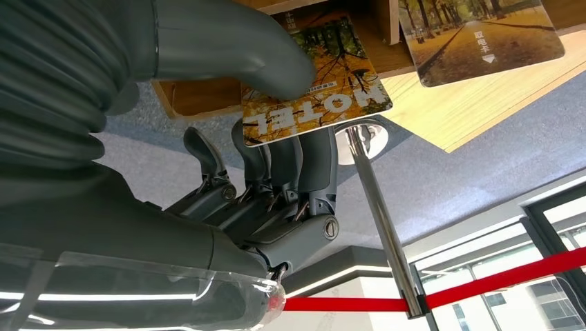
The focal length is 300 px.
Where along the depth axis is the surface at (x=348, y=131), counting from the camera? Answer in m.
=> Depth: 1.42 meters.
